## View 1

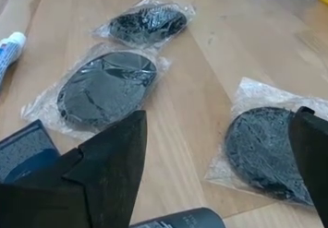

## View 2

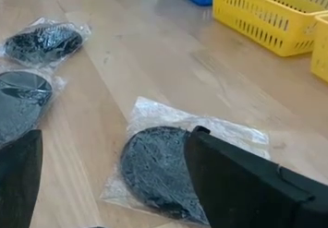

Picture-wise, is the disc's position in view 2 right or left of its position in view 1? left
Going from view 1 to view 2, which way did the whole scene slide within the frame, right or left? left
